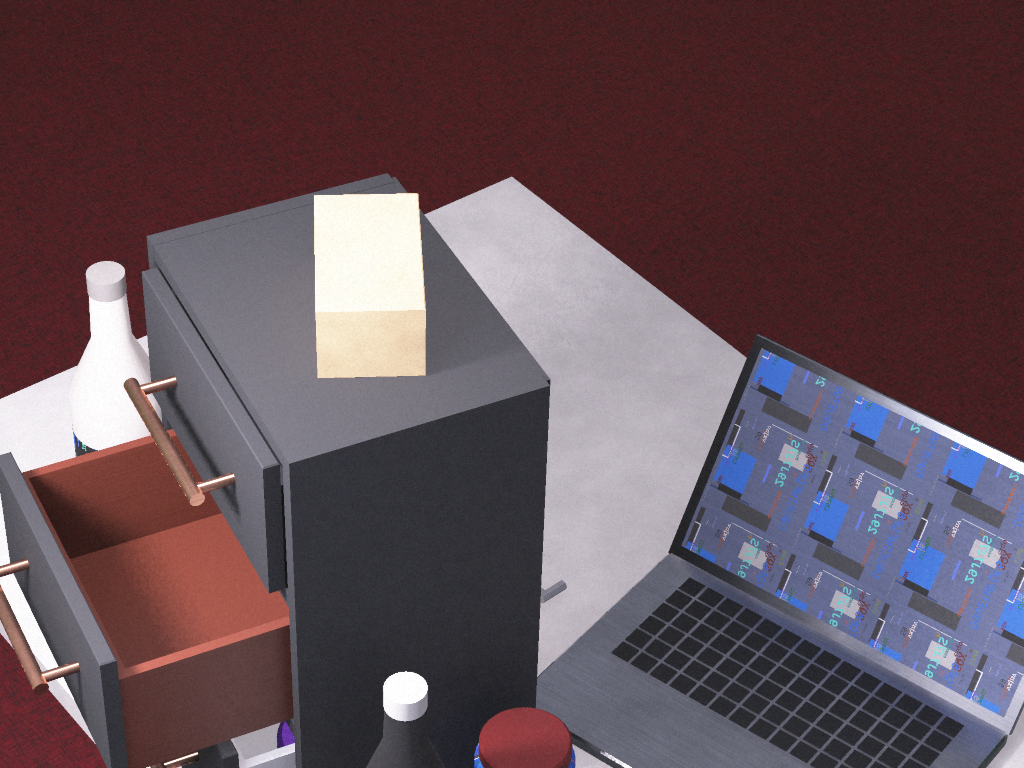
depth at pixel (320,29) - 4.07m
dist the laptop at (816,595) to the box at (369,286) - 0.58m
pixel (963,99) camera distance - 3.96m
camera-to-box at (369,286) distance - 1.71m
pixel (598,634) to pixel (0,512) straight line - 0.53m
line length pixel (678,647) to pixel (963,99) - 2.07m
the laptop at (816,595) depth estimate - 2.10m
